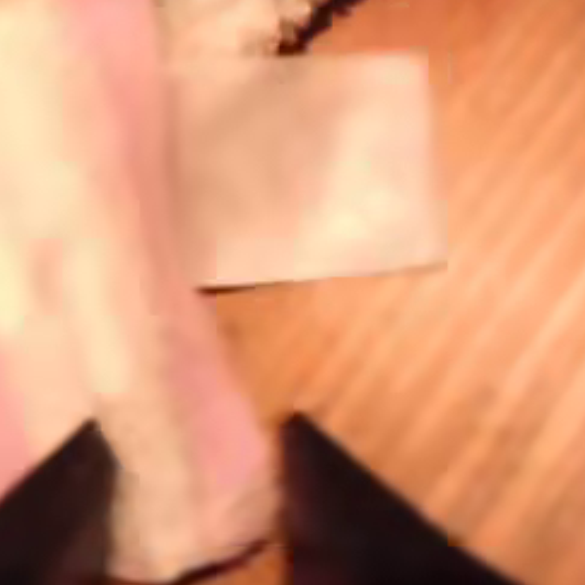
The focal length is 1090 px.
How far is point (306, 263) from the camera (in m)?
0.140
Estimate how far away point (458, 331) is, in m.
0.134
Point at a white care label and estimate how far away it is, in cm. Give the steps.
Location: (311, 164)
Edge pixels: (179, 180), (436, 158)
Size in pixels = √((436 - 179)² + (180 - 158)²) = 258 px
Real size ≈ 3.3 cm
Depth = focal length × real size / size in pixels = 1090 × 3.3 / 258 = 13.9 cm
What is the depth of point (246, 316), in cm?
14.0
